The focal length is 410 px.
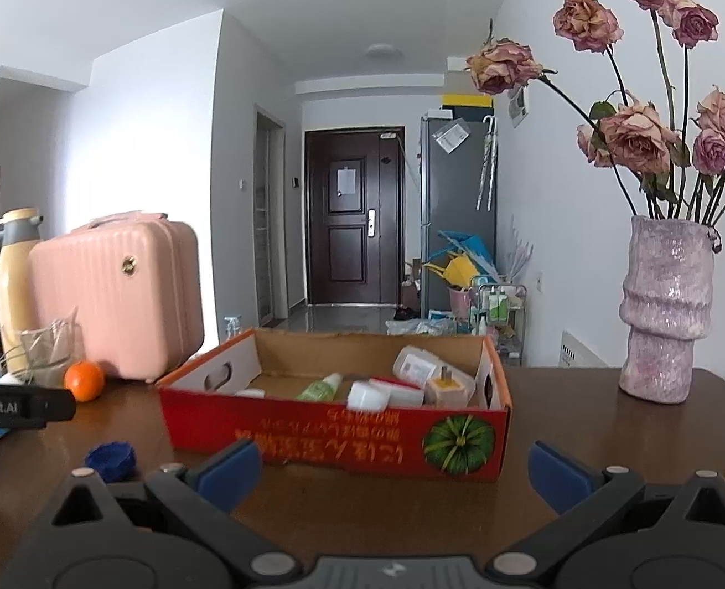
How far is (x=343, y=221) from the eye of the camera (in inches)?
186.56

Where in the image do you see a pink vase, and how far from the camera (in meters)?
(666, 312), 0.396 meters

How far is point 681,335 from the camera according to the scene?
1.264ft

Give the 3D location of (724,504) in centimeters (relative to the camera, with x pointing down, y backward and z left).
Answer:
(4.0, -5.0, -7.3)

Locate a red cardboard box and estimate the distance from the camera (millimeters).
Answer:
(340, 434), 319 millimeters

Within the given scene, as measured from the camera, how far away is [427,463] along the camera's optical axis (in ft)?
1.015

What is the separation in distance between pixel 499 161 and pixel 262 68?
2280 millimetres

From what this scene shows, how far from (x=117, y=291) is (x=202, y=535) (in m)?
0.553

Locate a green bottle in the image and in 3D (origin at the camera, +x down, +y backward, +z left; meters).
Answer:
(320, 388), at (0.102, -0.444, 0.047)

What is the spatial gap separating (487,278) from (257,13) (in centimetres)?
259.5

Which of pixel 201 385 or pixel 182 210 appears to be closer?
pixel 201 385

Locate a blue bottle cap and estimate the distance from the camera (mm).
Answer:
(111,459), 316 mm

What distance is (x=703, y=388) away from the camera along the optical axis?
0.446 m

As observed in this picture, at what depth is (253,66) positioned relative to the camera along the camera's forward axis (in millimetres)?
3098

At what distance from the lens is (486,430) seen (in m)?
0.293

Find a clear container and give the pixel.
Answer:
[423, 366]

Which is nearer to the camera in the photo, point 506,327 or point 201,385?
point 201,385

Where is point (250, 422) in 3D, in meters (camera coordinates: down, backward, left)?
(0.107, -0.334, 0.098)

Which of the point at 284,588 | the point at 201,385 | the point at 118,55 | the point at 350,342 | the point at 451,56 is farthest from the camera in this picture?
the point at 451,56

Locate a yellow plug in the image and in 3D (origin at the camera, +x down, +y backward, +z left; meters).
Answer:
(446, 387), at (0.088, -0.381, -0.080)

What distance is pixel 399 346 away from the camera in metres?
0.522

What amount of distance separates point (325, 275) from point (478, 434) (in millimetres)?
4614

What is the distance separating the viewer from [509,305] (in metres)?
1.869
